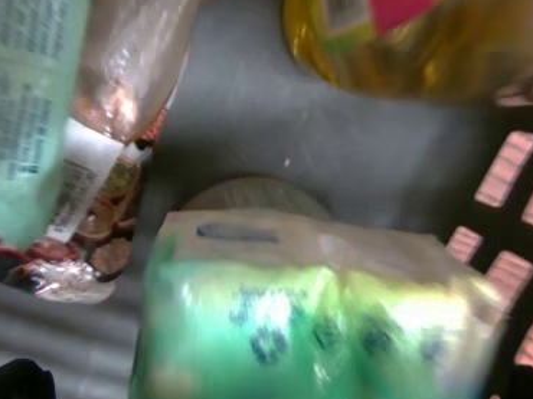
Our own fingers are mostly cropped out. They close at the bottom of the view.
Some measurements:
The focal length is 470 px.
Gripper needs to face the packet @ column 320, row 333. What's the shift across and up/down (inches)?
right 0.3 inches, then up 1.2 inches
